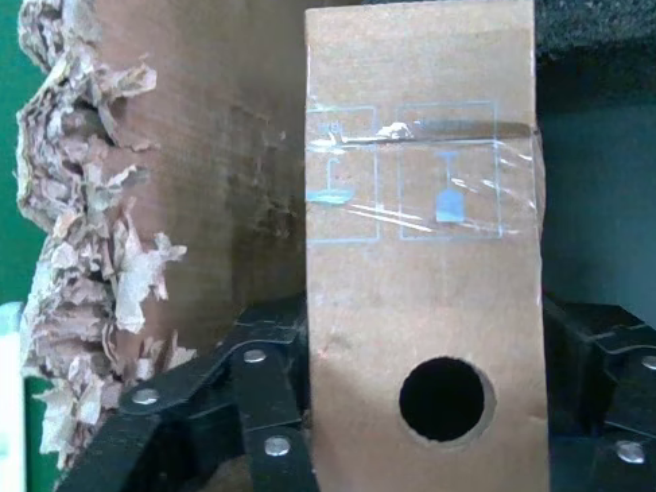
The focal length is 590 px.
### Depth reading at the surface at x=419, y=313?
5.2 inches

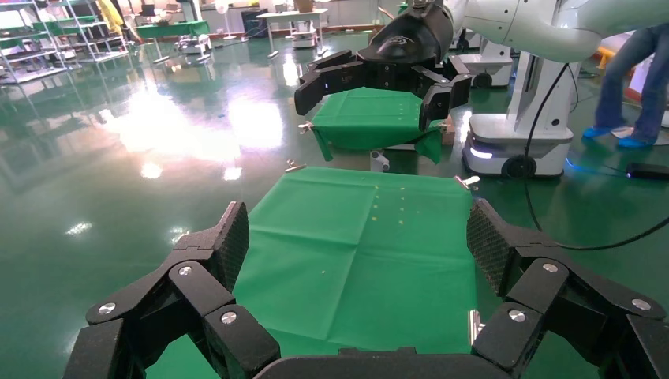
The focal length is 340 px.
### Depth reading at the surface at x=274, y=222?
34.5 inches

